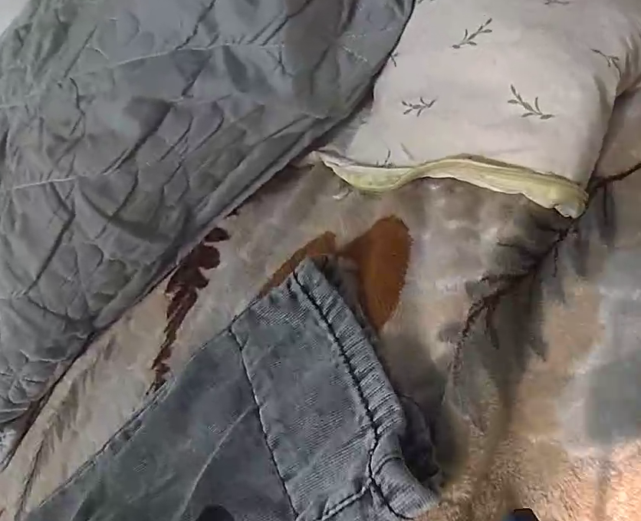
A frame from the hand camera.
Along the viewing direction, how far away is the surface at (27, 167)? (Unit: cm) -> 32.6 centimetres
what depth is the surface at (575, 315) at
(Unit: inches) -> 6.6 inches
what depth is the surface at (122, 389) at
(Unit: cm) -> 32.3 centimetres
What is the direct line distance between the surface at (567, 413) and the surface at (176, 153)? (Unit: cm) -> 27.0 centimetres
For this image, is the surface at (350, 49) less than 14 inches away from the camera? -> Yes
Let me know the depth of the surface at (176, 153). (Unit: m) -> 0.299 metres
